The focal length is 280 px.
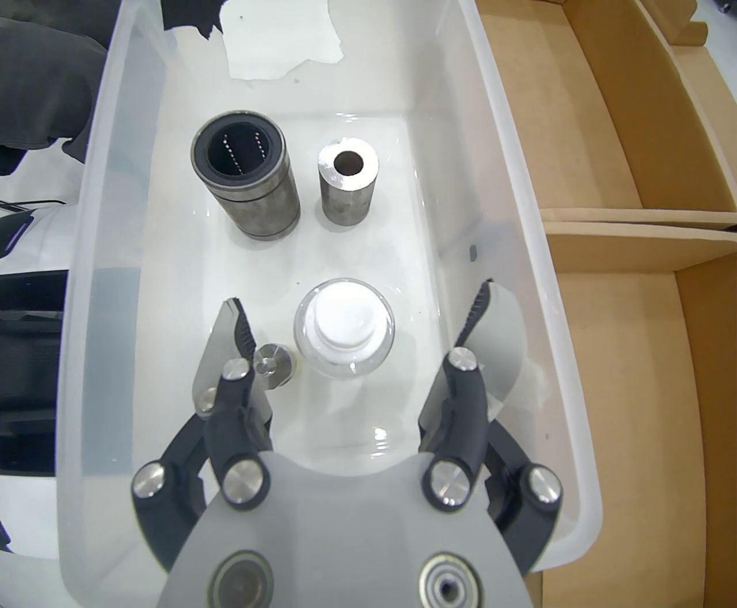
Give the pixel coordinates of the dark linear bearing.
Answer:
(244,173)

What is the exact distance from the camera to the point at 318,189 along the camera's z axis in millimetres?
224

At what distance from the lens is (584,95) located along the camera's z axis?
0.852ft

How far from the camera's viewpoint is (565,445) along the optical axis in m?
0.102

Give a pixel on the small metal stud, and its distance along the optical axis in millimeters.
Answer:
(276, 363), 149 millimeters

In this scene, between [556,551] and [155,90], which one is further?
[155,90]

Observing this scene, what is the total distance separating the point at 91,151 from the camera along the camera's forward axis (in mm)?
112

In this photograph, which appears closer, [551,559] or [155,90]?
[551,559]

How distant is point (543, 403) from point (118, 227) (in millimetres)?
204

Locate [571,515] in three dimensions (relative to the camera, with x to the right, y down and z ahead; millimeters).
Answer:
(82, 86, 96)

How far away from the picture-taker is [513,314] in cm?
9.3

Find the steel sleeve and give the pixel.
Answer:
(346, 185)

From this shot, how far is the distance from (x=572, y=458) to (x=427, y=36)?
0.254m

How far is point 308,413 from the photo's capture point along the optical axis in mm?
192

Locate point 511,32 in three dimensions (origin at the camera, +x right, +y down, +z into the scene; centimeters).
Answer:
(16.3, -27.8, 27.0)

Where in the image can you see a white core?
[345,328]

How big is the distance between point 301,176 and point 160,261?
0.122 m

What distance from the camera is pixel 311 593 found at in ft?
0.140

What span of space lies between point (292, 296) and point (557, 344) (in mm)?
164

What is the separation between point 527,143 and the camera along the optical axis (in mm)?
242

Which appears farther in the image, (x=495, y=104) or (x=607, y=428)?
(x=607, y=428)
